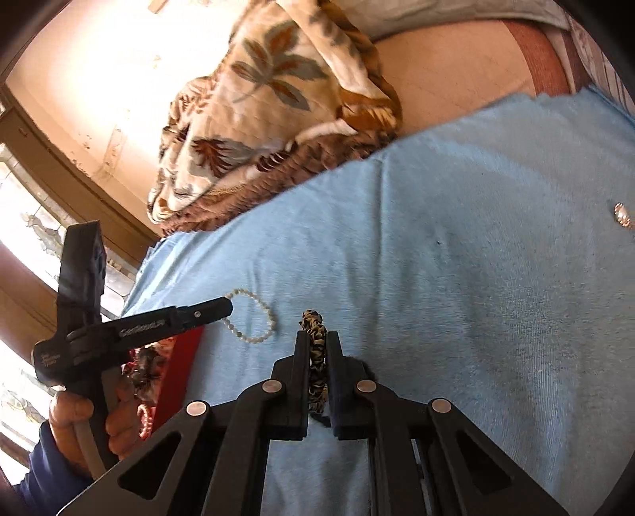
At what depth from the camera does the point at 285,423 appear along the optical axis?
0.065 meters

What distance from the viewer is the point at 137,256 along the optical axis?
1084 mm

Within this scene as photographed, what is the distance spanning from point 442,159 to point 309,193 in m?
0.198

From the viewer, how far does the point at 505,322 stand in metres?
0.114

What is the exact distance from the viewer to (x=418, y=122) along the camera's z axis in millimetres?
290

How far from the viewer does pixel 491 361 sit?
109mm

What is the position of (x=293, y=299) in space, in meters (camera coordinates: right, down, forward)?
(-0.020, 0.026, 0.244)

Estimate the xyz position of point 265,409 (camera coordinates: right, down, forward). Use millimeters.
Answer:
(-15, 42, 66)

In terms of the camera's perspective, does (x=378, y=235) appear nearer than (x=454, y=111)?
Yes

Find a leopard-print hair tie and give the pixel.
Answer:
(316, 350)

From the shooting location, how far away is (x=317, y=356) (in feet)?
0.365

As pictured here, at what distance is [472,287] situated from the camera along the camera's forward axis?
0.463 ft

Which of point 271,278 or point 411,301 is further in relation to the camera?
point 271,278

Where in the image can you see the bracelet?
(254, 316)

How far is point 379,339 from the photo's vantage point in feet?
0.550

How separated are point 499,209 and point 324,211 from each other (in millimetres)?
202

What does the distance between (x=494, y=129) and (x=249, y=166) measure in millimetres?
380

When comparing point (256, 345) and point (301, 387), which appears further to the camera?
point (256, 345)

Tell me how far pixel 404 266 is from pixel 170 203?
549 millimetres
